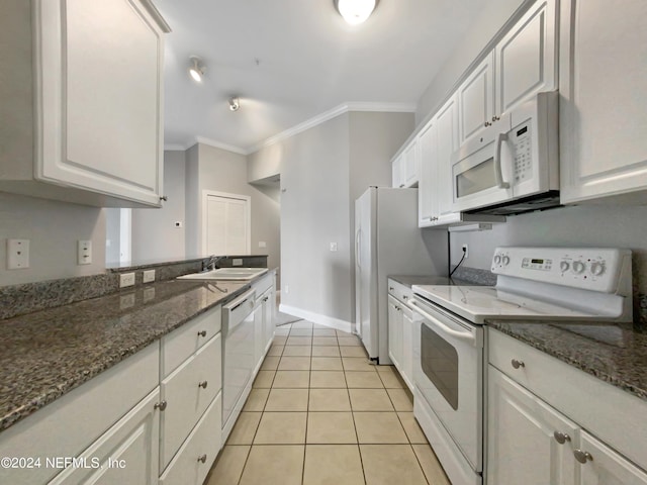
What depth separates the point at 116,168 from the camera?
1.05m

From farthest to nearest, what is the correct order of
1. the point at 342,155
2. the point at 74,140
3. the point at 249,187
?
the point at 249,187 > the point at 342,155 > the point at 74,140

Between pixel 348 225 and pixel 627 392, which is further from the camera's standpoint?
pixel 348 225

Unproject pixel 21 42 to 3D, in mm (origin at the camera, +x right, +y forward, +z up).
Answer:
(-919, 760, 608)

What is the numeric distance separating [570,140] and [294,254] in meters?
3.45

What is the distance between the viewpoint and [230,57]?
2.48 meters

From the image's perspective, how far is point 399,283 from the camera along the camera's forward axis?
80.4 inches

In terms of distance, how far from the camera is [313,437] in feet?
4.99

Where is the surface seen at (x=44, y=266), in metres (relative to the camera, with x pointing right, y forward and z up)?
(-1.20, 1.07, -0.10)

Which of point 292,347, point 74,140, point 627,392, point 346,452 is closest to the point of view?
point 627,392

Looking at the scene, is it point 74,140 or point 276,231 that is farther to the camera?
point 276,231

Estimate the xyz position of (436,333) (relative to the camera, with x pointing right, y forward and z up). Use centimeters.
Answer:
(62, 138, -51)

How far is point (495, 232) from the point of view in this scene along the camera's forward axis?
1789mm

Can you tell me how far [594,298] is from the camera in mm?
1010

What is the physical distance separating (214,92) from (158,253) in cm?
314

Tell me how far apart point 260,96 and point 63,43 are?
8.60ft

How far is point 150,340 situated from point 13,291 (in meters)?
0.67

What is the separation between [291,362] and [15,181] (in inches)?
89.2

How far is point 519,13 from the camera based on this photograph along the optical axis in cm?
118

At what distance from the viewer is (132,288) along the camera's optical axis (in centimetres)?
152

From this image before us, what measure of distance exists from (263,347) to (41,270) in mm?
1596

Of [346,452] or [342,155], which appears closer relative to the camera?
[346,452]

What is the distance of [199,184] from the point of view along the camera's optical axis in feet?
14.7
